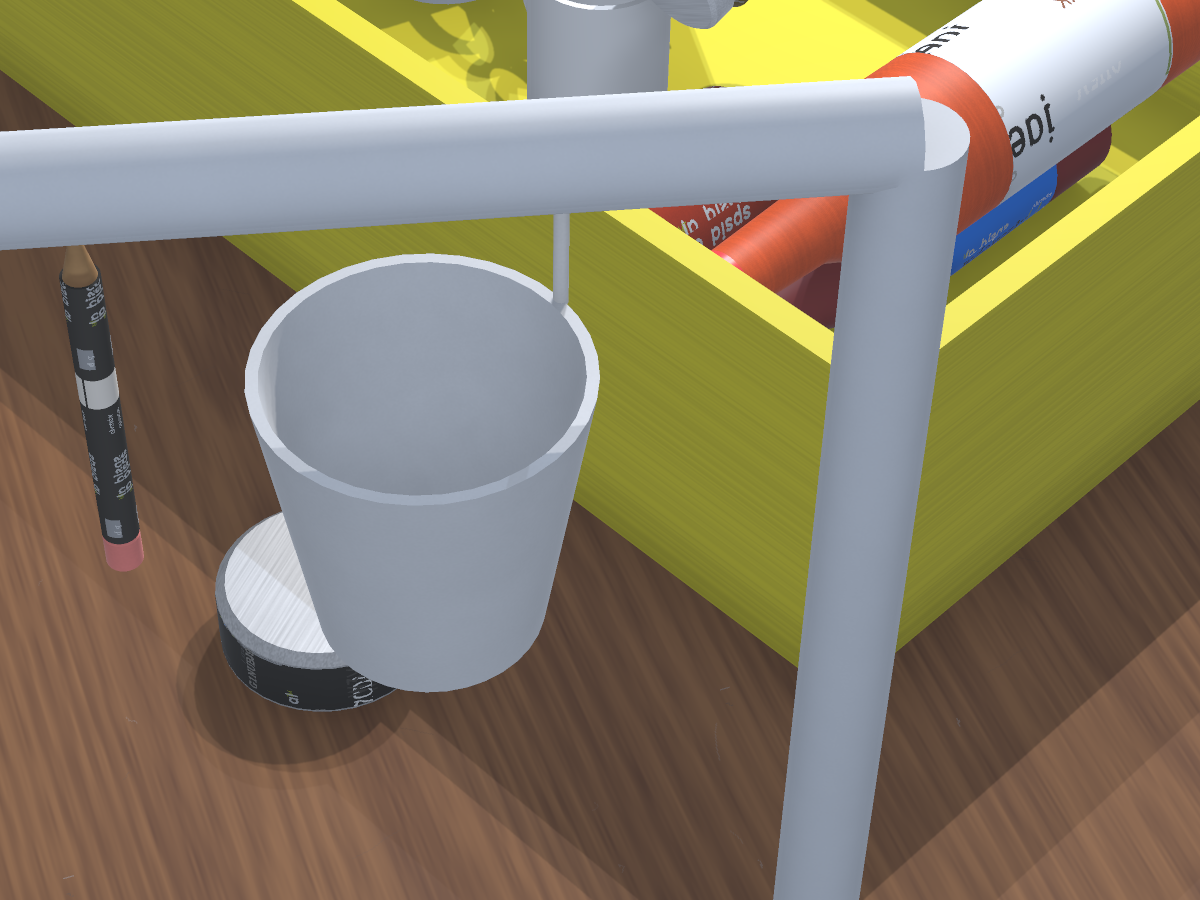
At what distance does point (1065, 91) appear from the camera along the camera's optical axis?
1179mm

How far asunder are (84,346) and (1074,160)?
715mm

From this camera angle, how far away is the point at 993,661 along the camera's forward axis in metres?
1.123

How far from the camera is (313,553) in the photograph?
65.2 centimetres

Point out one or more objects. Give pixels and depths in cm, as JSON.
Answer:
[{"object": "cup", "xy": [425, 421], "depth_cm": 69.9}]

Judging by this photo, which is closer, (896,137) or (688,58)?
(896,137)

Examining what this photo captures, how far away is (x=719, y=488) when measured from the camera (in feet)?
3.581

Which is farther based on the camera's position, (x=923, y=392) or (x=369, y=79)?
(x=369, y=79)

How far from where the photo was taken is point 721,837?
41.82 inches

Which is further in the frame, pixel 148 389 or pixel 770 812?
pixel 148 389

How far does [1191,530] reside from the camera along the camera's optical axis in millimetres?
1173

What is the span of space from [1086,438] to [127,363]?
0.413 metres

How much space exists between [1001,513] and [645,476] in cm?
14.3

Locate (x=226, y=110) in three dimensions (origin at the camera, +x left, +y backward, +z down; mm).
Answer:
(162, -1221, -147)

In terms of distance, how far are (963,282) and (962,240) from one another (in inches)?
1.60

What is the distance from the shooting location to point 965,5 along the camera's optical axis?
4.622 feet

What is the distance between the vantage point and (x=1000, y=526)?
3.724 ft

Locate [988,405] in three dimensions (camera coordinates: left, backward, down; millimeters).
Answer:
(-146, -1061, -17)
